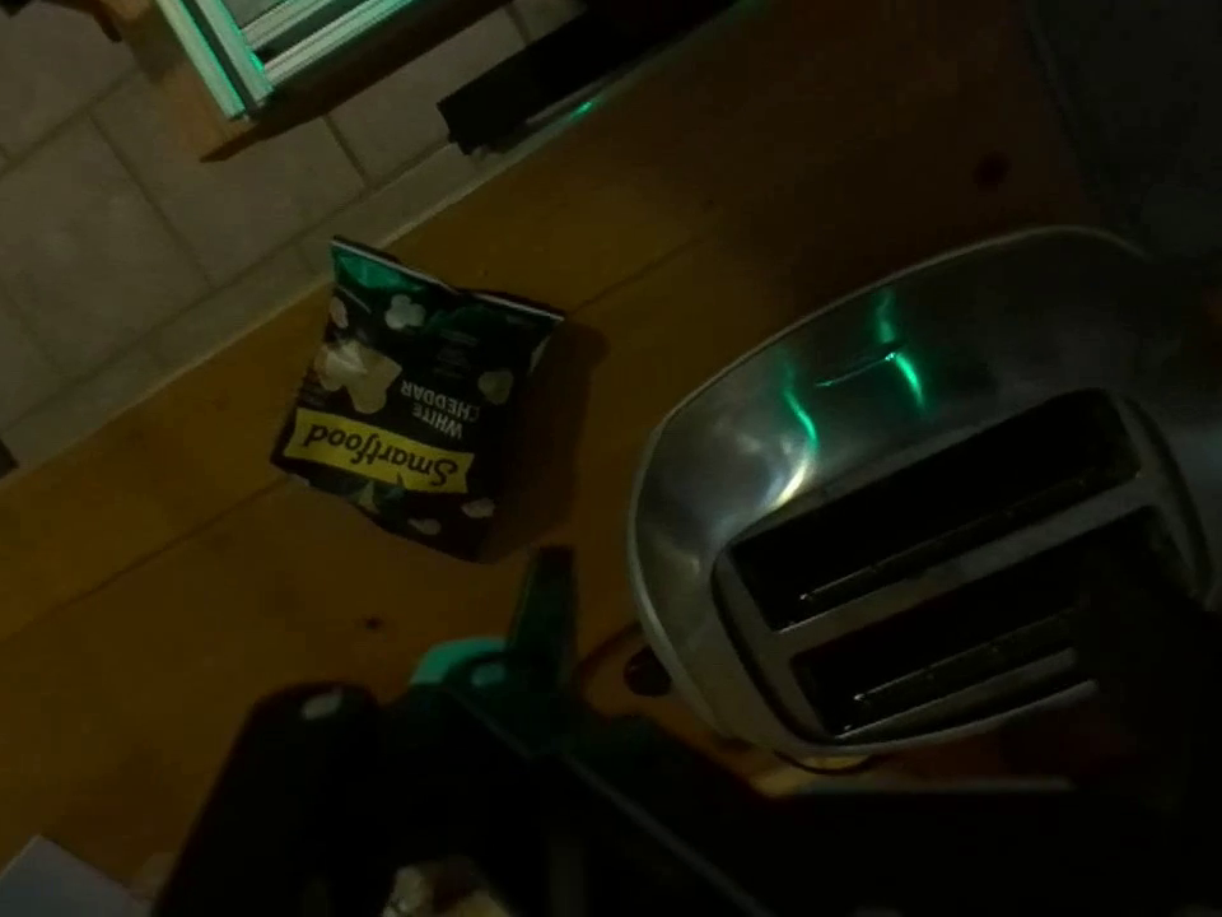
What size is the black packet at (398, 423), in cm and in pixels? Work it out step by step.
Actual size ≈ 13.5 cm
Edge pixels: (367, 515), (446, 284)
Apparent size = √((446 − 367)² + (515 − 284)²) = 244 px
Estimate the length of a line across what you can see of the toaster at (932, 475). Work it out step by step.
Actual size ≈ 19.6 cm
Edge pixels: (840, 300), (1055, 706)
Apparent size = √((1055 − 840)² + (706 − 300)²) = 459 px
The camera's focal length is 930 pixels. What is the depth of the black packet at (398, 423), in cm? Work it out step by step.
Depth = focal length × actual size ÷ apparent size = 930 × 13.5 ÷ 244 = 51.5 cm
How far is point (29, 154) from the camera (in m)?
1.432
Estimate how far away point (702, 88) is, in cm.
45.9
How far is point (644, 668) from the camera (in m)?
0.392
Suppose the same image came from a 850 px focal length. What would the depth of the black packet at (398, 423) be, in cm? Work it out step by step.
Depth = focal length × actual size ÷ apparent size = 850 × 13.5 ÷ 244 = 47.0 cm
